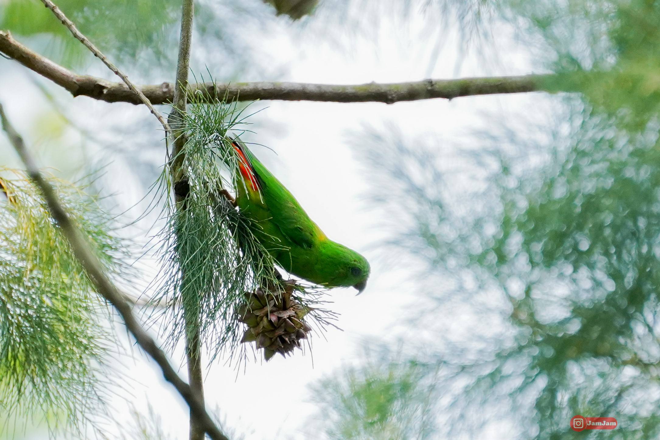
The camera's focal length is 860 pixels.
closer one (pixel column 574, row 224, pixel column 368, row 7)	Pixel column 574, row 224
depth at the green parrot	54.5 centimetres
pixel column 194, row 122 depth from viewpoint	48.3 centimetres
